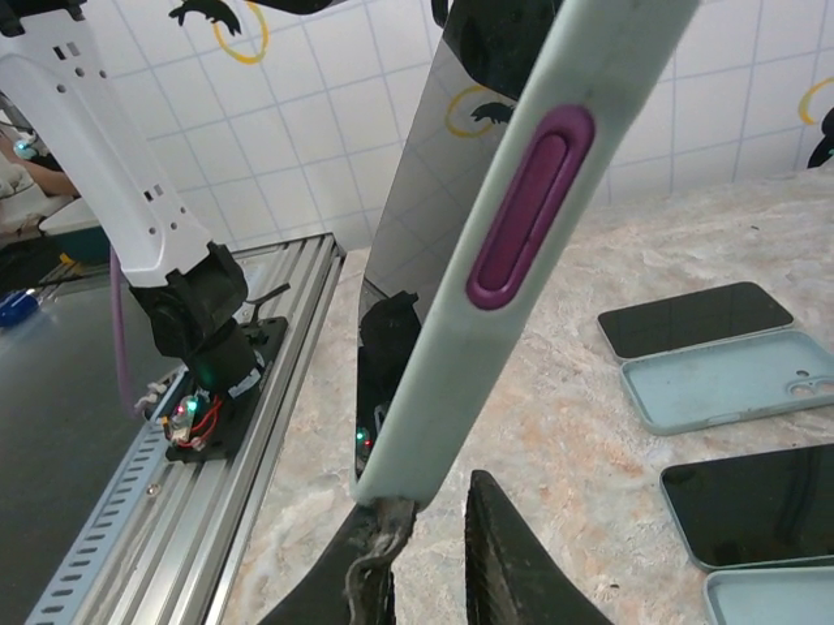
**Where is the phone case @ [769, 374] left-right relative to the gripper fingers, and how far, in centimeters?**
26.1 centimeters right or so.

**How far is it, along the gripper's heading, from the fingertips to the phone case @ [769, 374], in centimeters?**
Approx. 26.1 centimeters.

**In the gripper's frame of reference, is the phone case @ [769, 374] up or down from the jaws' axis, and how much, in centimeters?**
It's 13.9 centimeters down.

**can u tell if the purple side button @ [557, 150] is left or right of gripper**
Right for the purple side button @ [557, 150].

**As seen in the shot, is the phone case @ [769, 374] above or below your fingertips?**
In the shot, the phone case @ [769, 374] is above the fingertips.

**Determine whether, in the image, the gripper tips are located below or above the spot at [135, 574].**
In the image, the gripper tips are above the spot at [135, 574].

